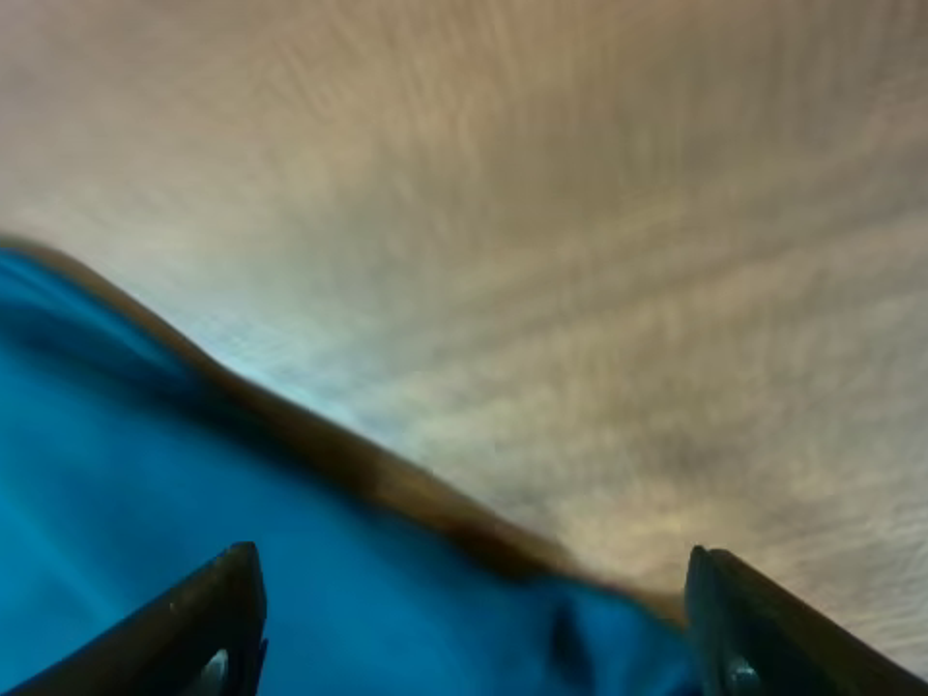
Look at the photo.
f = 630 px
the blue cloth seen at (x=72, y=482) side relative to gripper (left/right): left
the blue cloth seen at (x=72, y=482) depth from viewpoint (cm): 19.6
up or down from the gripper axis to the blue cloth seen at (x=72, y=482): down
